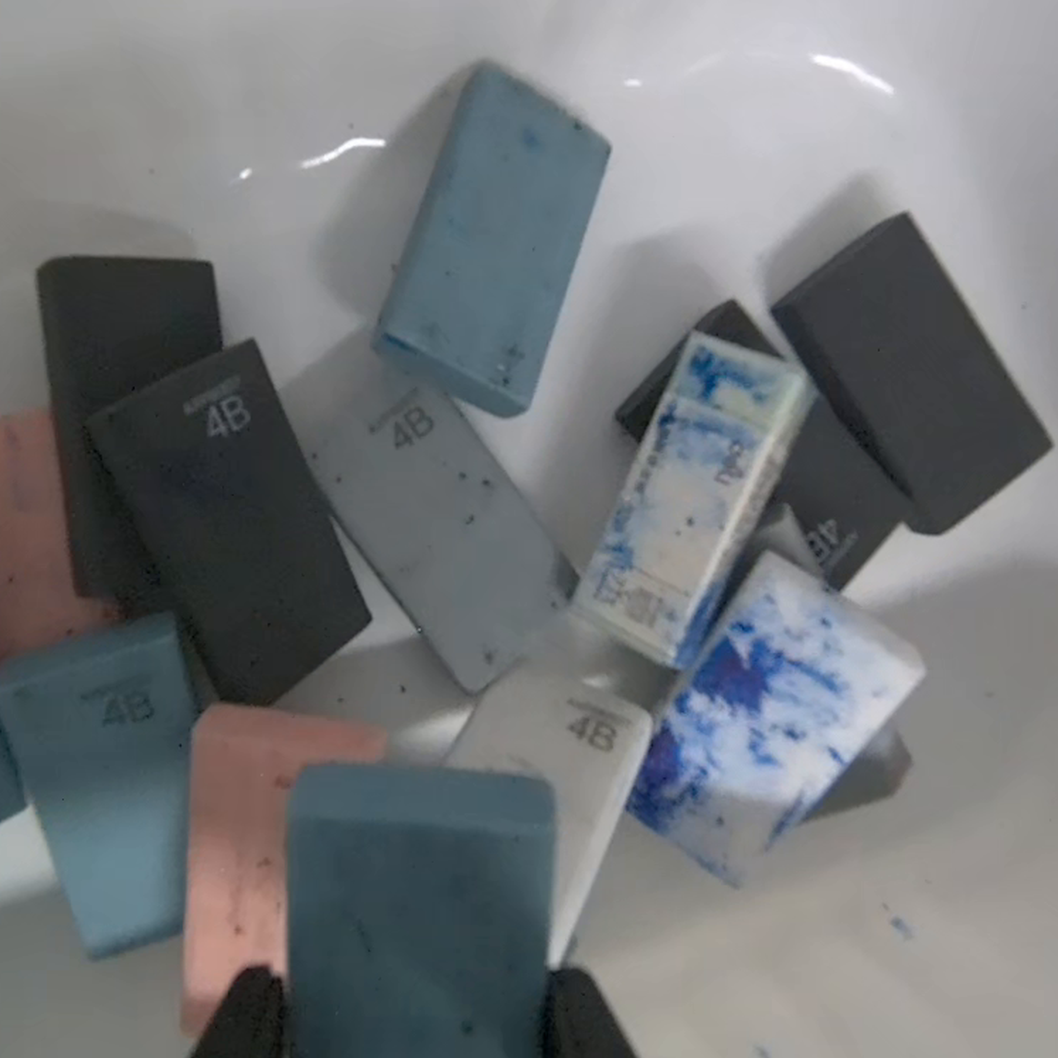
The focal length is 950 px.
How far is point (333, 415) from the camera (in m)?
0.142
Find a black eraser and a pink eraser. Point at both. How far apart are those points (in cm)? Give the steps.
Black eraser: pixel (888, 339), depth ≈ 14.7 cm
Pink eraser: pixel (255, 747), depth ≈ 12.2 cm
Offset across the image ≈ 10.7 cm
Depth offset = 14.7 - 12.2 = 2.5 cm
Straight-line distance = √(offset across the image² + depth offset²) = √(10.7² + 2.5²) = 11.0 cm
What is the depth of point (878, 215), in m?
0.157
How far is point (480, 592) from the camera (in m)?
0.140
